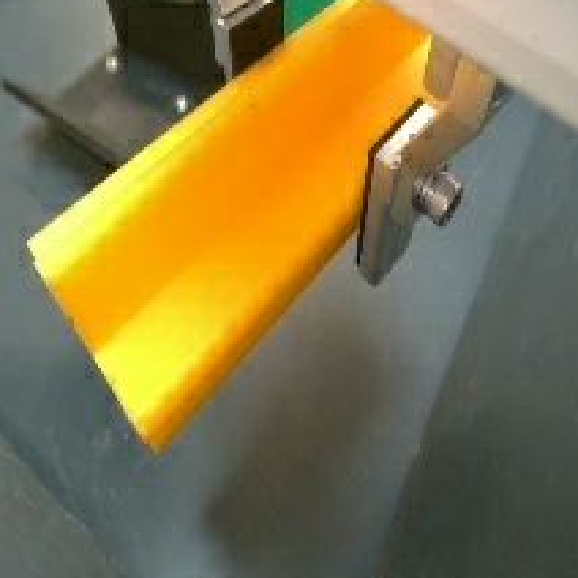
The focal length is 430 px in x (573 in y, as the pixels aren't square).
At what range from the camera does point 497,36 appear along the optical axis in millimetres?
62

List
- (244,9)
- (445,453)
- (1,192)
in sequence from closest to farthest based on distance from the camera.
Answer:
(244,9) → (445,453) → (1,192)

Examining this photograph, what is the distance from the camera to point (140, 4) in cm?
31.8

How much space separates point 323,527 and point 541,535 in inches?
3.60

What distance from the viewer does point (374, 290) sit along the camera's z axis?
254 mm

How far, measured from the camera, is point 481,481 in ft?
0.56

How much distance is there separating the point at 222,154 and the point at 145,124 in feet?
0.67

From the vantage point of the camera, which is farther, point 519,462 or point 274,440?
point 274,440

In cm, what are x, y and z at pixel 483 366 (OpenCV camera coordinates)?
(9.4, 2.8, 20.5)

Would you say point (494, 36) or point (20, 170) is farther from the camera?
point (20, 170)

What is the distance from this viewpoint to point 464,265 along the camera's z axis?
26.0cm

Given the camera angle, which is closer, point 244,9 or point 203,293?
point 203,293

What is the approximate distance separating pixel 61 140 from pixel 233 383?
0.21m

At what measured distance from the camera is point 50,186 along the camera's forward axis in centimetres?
29.9

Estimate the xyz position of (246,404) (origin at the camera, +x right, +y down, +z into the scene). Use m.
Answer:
(-0.022, 0.045, 0.225)

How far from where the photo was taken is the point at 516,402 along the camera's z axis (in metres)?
0.18

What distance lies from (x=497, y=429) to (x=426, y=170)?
0.10m

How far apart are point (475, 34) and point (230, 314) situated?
0.292 ft

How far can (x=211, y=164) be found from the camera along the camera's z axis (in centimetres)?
13.7

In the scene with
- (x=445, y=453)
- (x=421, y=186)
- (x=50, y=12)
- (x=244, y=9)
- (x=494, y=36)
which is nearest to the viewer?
(x=494, y=36)

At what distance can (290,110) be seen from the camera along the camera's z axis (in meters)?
0.15

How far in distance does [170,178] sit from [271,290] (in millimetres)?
41

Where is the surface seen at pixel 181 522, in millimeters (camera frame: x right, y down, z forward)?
(-50, 82, 201)
